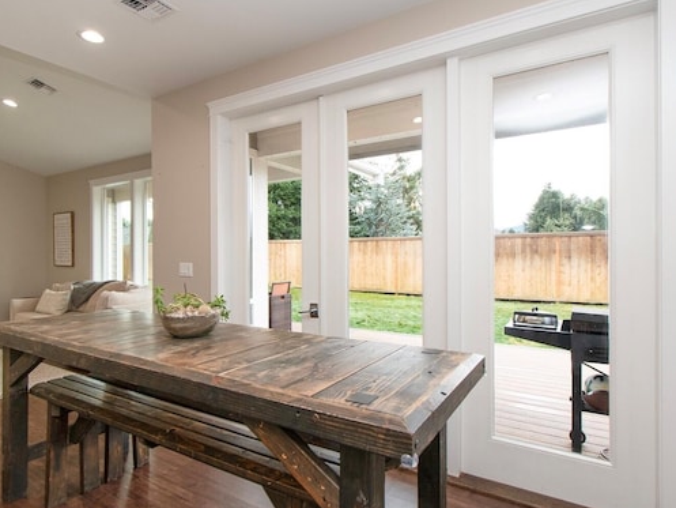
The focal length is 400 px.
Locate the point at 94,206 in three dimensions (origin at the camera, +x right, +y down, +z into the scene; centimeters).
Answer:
(-385, -75, 628)

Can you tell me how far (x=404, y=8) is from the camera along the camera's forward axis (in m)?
2.30

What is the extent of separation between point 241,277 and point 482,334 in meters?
1.77

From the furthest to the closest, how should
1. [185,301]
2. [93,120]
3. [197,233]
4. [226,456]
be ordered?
[93,120] → [197,233] → [185,301] → [226,456]

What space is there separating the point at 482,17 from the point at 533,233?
1121 millimetres

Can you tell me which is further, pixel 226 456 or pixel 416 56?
pixel 416 56

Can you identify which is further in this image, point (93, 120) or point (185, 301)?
point (93, 120)

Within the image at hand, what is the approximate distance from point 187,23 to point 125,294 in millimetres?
3429

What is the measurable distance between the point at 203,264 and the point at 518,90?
2415 mm

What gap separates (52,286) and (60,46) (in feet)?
16.4

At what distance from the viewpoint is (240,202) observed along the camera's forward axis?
3080 mm

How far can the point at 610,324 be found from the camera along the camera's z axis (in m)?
1.93

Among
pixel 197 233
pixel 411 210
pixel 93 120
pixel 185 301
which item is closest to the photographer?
pixel 185 301

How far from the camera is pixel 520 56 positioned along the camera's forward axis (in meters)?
2.12

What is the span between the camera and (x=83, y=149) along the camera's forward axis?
5.69 metres

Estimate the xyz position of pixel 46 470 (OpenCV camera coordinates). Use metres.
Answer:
(-1.40, 1.04, 1.86)

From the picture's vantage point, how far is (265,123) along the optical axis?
2.96 m

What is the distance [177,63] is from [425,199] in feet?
6.73

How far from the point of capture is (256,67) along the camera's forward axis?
9.51 ft

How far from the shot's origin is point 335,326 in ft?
8.54

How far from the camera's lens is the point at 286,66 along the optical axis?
2752mm

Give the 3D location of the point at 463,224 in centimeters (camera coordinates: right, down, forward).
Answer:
(67, -16, 222)

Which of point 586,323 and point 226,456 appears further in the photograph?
point 586,323
